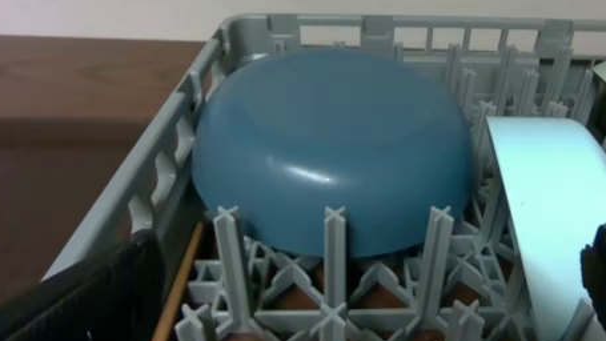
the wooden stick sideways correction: left 4 inches
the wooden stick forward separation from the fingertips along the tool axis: 4 inches
